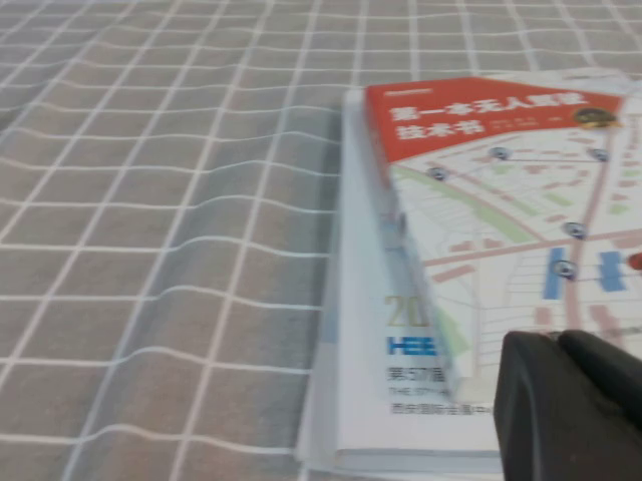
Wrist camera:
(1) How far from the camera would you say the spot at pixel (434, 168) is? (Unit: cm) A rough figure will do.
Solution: 32
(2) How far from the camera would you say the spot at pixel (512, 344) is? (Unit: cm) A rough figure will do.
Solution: 11
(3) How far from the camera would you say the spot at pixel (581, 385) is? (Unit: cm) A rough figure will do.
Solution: 9
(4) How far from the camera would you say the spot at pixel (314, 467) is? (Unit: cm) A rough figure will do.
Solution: 23
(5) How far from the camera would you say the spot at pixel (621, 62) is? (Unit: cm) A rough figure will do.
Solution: 49
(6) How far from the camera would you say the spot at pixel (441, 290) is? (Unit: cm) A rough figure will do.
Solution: 26
